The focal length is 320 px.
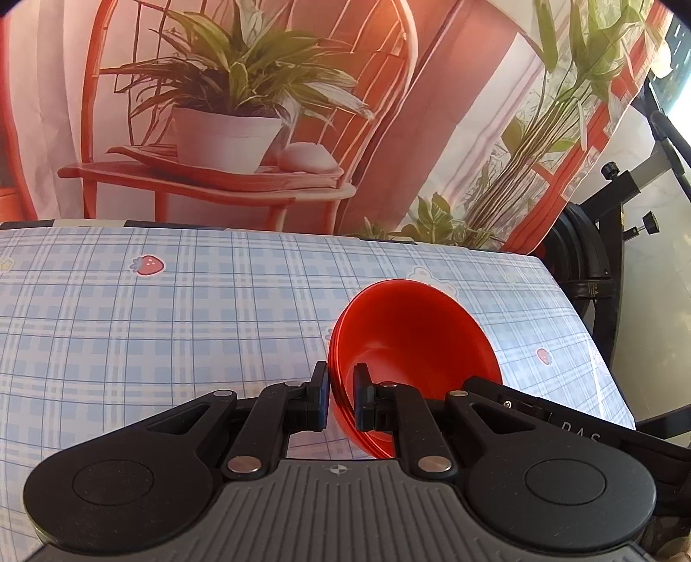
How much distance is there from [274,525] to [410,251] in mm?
338

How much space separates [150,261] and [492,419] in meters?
0.256

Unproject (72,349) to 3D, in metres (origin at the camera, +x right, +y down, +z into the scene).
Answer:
(-0.182, 0.043, 0.162)

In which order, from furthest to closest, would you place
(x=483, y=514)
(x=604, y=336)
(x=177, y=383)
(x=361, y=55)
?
(x=604, y=336)
(x=361, y=55)
(x=177, y=383)
(x=483, y=514)

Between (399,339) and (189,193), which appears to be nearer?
(399,339)

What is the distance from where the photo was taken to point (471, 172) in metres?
0.472

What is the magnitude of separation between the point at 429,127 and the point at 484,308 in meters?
0.254

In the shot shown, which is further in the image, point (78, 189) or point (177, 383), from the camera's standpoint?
point (78, 189)

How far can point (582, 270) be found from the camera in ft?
1.971

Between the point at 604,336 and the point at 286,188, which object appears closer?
the point at 286,188

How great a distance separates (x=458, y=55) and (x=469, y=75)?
0.035 m

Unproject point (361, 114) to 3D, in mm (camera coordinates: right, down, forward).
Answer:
(31, -212, 356)

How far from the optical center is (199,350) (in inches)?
7.96

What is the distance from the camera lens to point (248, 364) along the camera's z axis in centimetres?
20.9

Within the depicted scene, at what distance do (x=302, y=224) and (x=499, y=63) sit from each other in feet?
1.245

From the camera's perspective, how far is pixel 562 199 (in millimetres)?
545

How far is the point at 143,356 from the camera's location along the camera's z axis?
0.183 m

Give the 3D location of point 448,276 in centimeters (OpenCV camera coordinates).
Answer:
(12.7, -1.1, 34.9)

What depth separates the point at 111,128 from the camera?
0.278m

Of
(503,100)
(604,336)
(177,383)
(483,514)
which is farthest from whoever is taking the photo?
(604,336)

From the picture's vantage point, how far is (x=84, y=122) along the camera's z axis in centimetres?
25.6

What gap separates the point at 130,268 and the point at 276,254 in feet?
0.426

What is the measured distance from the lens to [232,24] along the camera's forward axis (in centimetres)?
22.7
